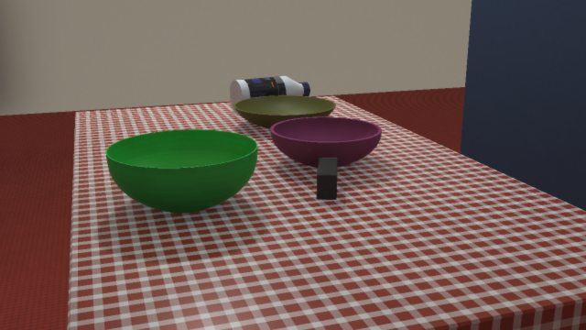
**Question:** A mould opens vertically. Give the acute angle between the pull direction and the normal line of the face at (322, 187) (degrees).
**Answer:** 90 degrees

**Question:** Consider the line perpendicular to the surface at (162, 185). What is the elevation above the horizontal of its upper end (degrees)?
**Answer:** 12 degrees

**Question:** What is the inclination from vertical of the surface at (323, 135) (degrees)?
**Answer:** 42 degrees

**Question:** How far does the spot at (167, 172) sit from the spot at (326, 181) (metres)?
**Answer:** 0.18 metres

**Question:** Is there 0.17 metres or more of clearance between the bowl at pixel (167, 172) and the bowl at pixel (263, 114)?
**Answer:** Yep

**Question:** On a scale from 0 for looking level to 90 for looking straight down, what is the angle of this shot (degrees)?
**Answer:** 17 degrees

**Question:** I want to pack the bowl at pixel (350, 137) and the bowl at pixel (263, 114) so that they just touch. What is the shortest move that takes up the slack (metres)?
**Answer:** 0.07 metres

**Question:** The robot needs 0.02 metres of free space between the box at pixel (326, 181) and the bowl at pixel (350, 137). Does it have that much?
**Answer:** Nope

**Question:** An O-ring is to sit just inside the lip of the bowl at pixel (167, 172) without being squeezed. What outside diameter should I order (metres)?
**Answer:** 0.16 metres

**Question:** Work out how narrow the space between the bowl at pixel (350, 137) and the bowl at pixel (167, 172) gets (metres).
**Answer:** 0.08 metres

